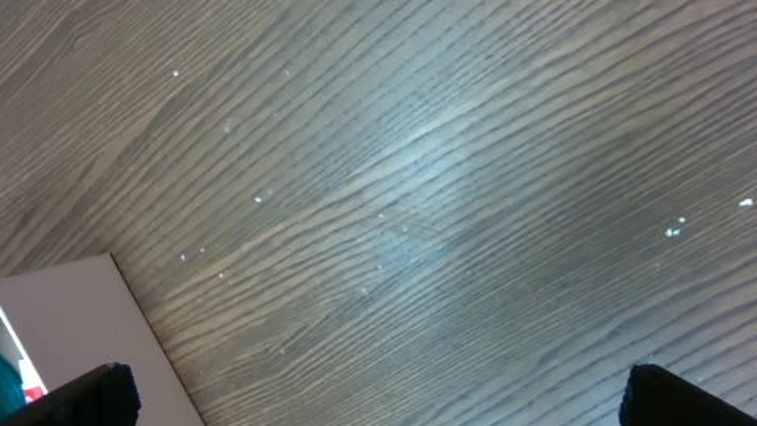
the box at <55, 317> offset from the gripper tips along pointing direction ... 19.1 cm.
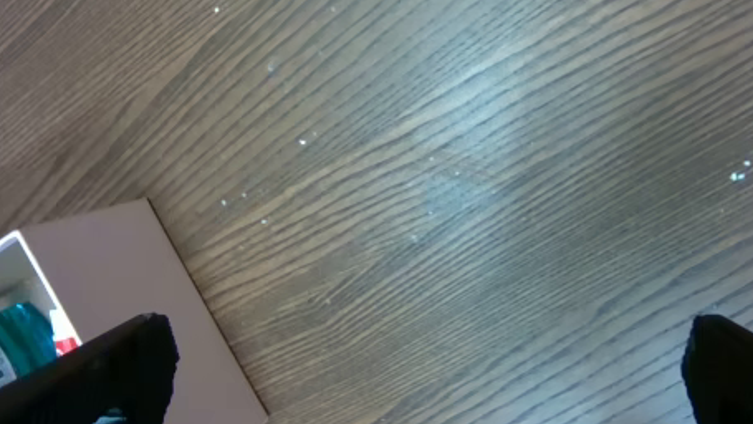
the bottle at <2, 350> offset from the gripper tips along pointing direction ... 21.6 cm.
